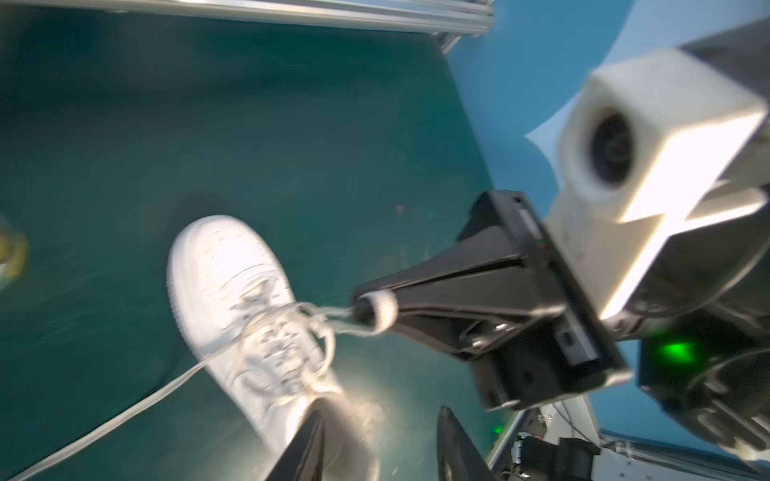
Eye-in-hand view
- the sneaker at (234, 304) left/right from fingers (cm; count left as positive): +13
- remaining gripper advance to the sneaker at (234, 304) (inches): 5
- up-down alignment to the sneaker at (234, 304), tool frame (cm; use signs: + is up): -5
